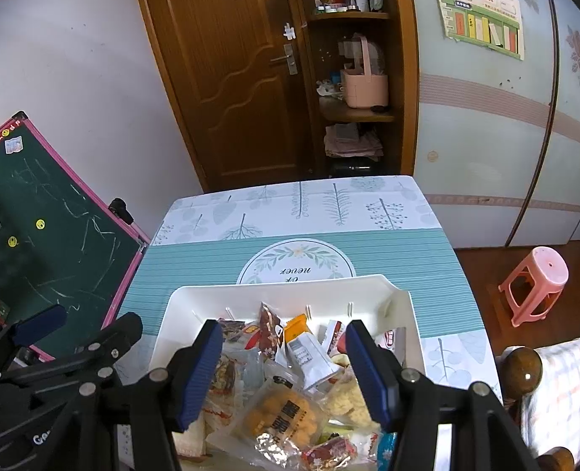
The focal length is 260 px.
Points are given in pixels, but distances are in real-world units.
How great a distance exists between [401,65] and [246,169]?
4.190 ft

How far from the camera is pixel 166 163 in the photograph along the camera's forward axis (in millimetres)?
1407

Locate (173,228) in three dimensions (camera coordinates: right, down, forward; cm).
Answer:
(-28.8, -2.1, 59.5)

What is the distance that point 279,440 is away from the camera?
0.19m

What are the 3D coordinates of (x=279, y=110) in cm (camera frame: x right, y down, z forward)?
(-6.2, -76.4, 143.5)

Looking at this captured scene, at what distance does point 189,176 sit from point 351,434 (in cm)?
175.5

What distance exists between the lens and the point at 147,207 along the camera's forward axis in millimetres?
1239

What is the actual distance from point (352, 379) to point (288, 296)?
0.451ft

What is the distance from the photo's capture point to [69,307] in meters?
0.48

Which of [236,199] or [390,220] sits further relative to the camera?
[236,199]

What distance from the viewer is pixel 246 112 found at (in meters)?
1.46

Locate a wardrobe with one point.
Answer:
[506,136]

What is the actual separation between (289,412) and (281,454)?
48 millimetres

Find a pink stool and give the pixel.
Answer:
[535,283]

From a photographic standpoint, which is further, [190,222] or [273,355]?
[190,222]

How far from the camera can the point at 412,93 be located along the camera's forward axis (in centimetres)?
72.1

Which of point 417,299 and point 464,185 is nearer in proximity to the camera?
point 417,299

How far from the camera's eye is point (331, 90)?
45.46 inches

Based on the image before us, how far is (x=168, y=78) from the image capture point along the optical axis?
1267 mm
